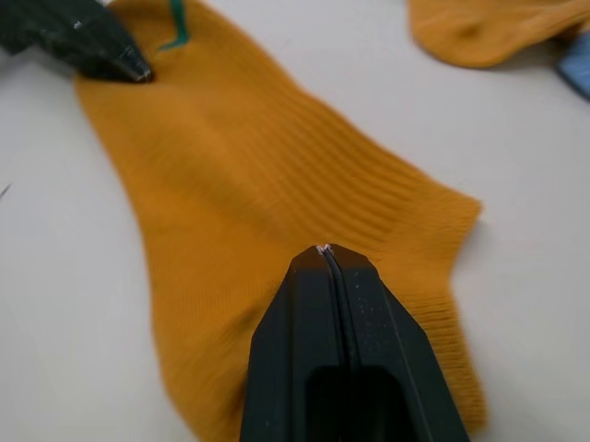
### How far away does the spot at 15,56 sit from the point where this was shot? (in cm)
18.3

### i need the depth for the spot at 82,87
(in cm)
15.6

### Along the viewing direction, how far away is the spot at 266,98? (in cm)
14.4

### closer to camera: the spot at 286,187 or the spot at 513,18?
spot at 286,187

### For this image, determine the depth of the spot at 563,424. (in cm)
8.2

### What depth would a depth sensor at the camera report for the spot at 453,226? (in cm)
10.5

